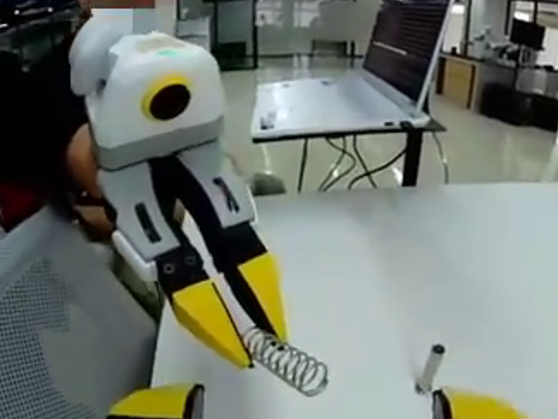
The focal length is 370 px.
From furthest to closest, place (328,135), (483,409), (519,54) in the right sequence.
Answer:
1. (519,54)
2. (328,135)
3. (483,409)

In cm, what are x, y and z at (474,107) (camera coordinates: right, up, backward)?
(250.8, 137.1, -414.7)

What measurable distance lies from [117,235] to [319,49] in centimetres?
568.6

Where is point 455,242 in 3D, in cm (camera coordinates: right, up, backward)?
(25.3, -4.5, -48.1)

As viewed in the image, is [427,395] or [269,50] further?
[269,50]

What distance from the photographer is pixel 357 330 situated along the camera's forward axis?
1.157 feet

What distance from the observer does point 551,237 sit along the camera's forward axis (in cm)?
48.1

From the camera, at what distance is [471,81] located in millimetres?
4080

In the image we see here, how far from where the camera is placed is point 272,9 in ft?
16.95

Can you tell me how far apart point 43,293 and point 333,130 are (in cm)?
41.6

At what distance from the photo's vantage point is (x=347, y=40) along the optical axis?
16.755 ft

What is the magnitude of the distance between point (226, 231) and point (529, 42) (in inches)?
198.39

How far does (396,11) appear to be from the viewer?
0.60 meters

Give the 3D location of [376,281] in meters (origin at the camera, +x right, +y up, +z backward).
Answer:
(0.116, -0.086, -0.419)

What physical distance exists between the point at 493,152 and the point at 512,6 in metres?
3.58

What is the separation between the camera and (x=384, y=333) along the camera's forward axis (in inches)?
13.60

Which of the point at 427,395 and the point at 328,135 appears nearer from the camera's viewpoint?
the point at 427,395

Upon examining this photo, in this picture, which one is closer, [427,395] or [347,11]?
[427,395]

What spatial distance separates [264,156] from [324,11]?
142.19 inches

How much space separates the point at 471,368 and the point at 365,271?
0.18 meters

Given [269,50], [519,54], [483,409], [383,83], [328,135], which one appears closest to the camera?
[483,409]

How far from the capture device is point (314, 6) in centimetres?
502.1

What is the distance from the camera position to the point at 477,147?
3.09m
